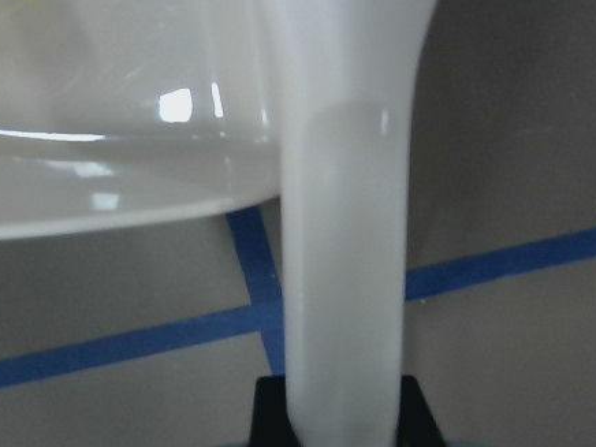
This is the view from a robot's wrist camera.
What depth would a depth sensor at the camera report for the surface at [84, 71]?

around 161 mm

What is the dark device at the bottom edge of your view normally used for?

Gripping objects

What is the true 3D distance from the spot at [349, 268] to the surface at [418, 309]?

around 82 mm

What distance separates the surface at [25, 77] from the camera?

around 161 mm

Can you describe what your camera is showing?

A smooth white elongated object is seen up close, with dark gripper fingers at the bottom edge and a glossy, rounded white item at the left, above a grey surface marked with crossing blue lines.

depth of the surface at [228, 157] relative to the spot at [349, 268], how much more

around 48 mm

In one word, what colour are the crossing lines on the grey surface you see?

Blue

